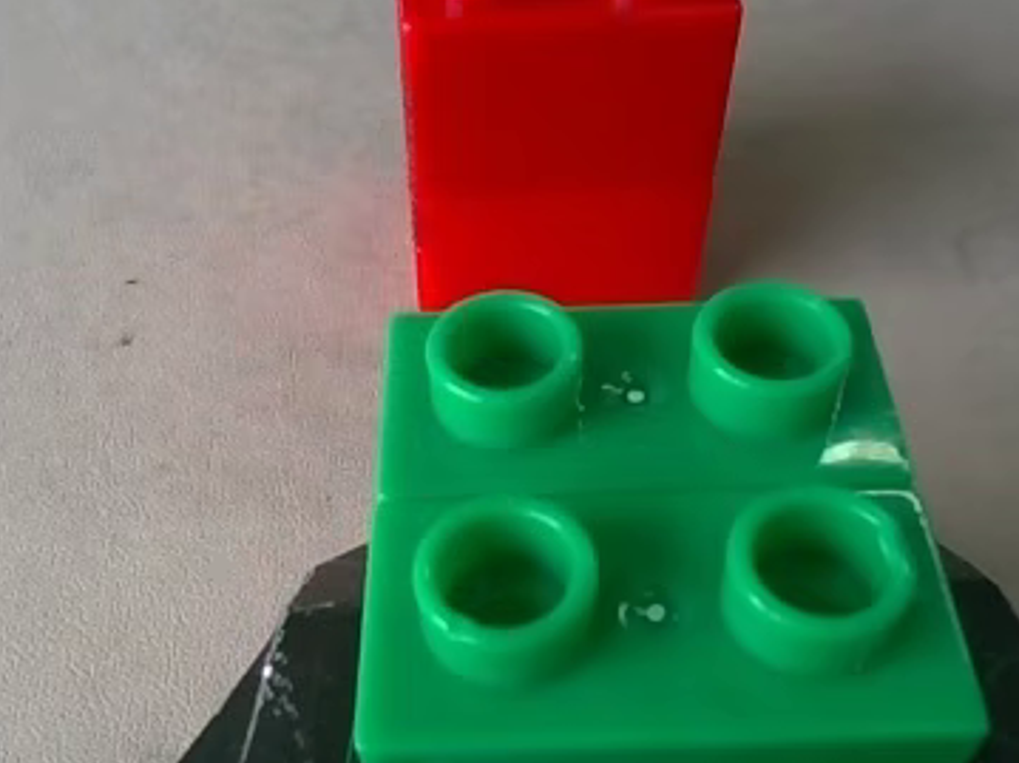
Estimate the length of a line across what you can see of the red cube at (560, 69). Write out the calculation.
Real span ≈ 3.2 cm
Edge pixels: (401, 75), (733, 63)
Apparent span = sqrt((733 - 401)^2 + (75 - 63)^2) = 332 px
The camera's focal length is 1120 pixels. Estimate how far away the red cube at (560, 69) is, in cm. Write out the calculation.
Depth = focal length * real span / apparent span = 1120 * 3.2 / 332 = 10.8 cm
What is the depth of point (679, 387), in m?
0.077
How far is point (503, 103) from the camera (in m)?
0.109
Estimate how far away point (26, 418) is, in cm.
12.7
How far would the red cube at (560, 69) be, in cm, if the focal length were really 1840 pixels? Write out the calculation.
Depth = focal length * real span / apparent span = 1840 * 3.2 / 332 = 17.7 cm
